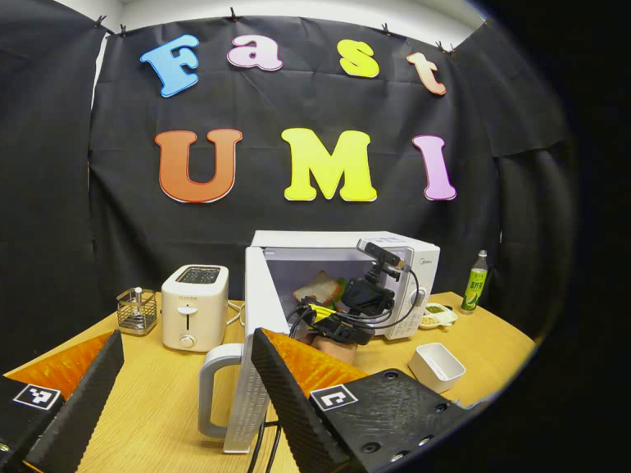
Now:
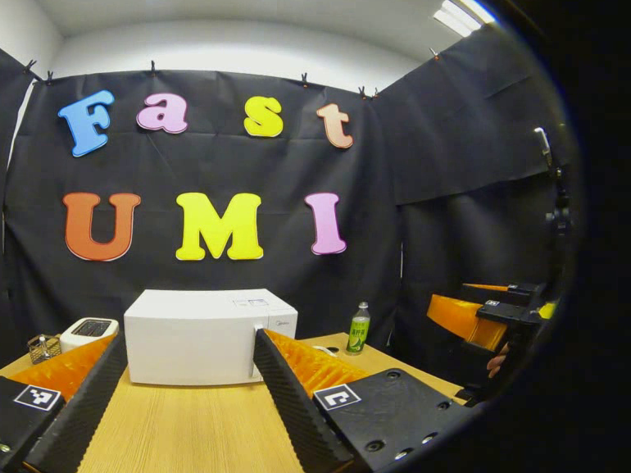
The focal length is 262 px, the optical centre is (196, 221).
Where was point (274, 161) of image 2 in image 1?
[377, 100]
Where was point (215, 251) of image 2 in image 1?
[326, 190]
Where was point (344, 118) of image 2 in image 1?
[433, 67]
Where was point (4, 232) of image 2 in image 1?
[89, 178]
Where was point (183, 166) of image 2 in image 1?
[284, 102]
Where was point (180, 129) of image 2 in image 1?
[276, 66]
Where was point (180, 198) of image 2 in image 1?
[286, 133]
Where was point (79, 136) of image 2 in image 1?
[167, 77]
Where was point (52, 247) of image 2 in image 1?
[143, 190]
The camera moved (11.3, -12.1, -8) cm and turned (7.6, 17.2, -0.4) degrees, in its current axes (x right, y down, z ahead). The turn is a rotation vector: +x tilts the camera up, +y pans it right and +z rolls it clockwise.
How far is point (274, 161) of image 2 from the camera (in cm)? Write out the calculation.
Same point in image 1: (377, 100)
Lens distortion: too large to triangulate
Depth ≈ 105.0 cm
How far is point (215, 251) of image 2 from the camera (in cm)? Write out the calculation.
Same point in image 1: (326, 190)
Lens distortion: too large to triangulate
Depth ≈ 97.7 cm
